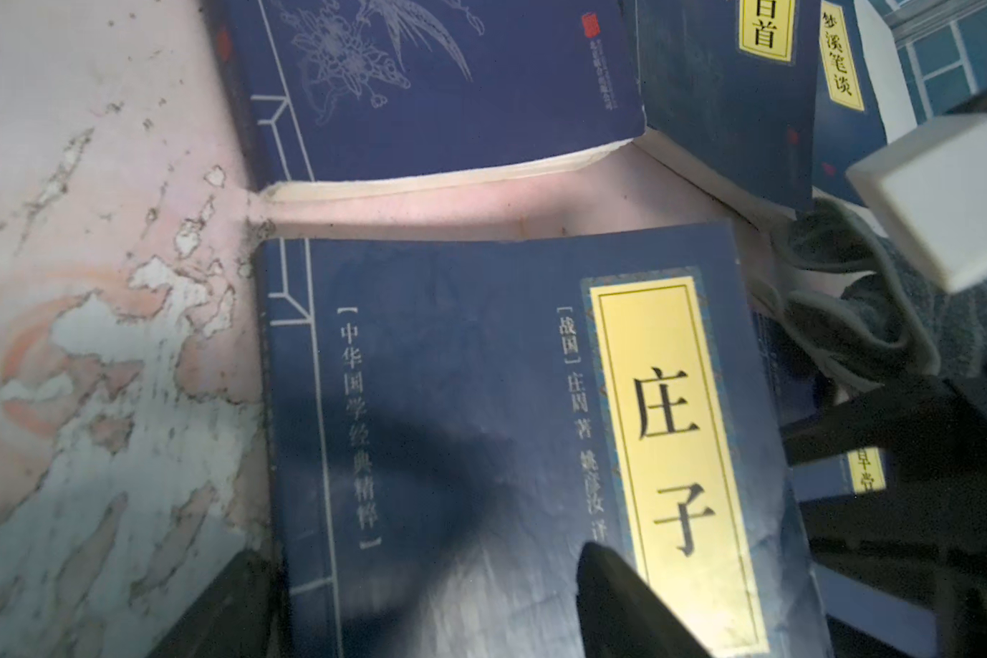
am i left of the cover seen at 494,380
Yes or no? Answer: Yes
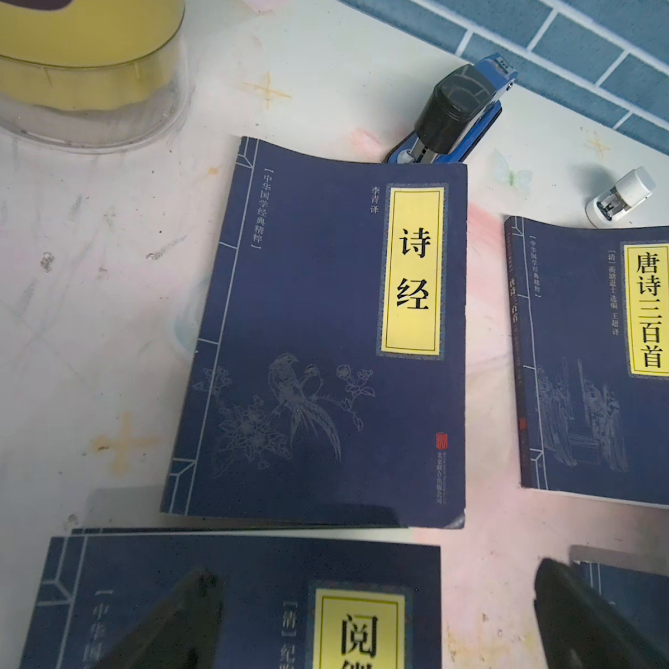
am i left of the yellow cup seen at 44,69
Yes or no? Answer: No
